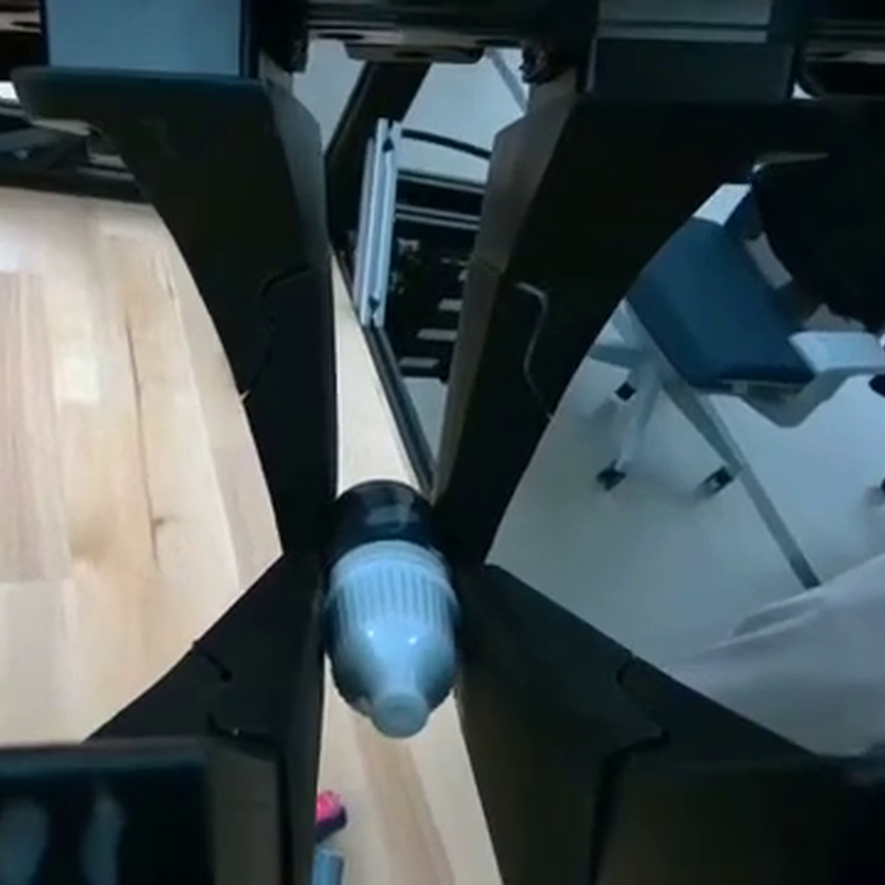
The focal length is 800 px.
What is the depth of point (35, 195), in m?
0.56
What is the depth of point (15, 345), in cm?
48.0
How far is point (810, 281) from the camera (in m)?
1.79
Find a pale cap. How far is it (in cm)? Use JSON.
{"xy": [387, 625], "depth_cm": 8.9}
